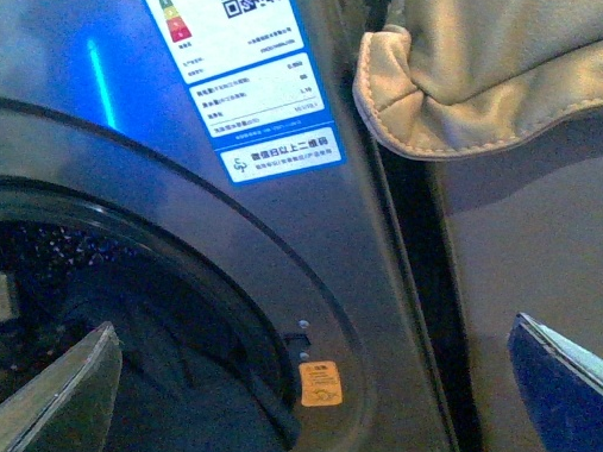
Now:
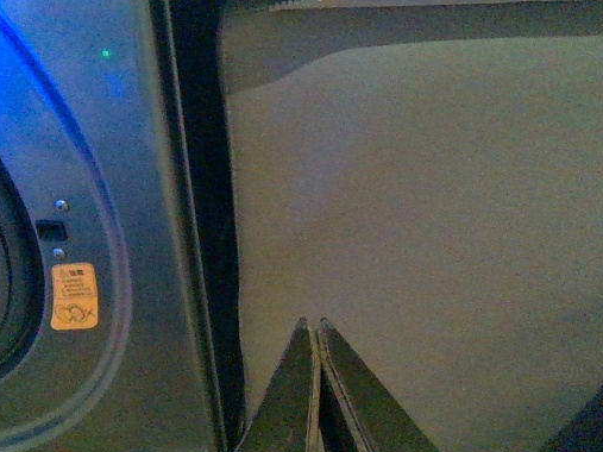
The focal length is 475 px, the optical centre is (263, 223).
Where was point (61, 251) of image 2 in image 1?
[306, 354]
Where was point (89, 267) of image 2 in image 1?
[331, 363]
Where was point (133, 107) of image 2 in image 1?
[362, 252]
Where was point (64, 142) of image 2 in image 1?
[303, 281]
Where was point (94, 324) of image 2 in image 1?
[339, 401]
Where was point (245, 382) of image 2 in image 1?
[481, 429]
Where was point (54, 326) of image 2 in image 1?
[304, 404]
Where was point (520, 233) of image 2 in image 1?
out of view
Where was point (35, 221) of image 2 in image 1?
[282, 336]
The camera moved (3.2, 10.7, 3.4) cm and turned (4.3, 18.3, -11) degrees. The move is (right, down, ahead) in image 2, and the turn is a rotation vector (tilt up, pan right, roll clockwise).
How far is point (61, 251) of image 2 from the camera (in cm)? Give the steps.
Match in image 1: (306, 354)
Lens distortion: small
Without the rotation = (306, 354) rotated by (-4.3, -18.3, 11) degrees = (121, 389)
Shift in y = 389 − 251 = 138 px
Pixels from centre = 389 − 223 = 166 px
Depth = (focal length × move down − pixels from centre × move ahead) / shift = (475 × 10.7 − 166 × 3.4) / 138 = (5082.5 − 564.4) / 138 = 4518.1 / 138 = 32.7 cm
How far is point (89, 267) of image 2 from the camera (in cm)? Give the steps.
Match in image 1: (331, 363)
Lens distortion: small
Without the rotation = (331, 363) rotated by (-4.3, -18.3, 11) degrees = (146, 401)
Shift in y = 401 − 267 = 134 px
Pixels from centre = 401 − 223 = 178 px
Depth = (focal length × move down − pixels from centre × move ahead) / shift = (475 × 10.7 − 178 × 3.4) / 134 = (5082.5 − 605.2) / 134 = 4477.3 / 134 = 33.4 cm
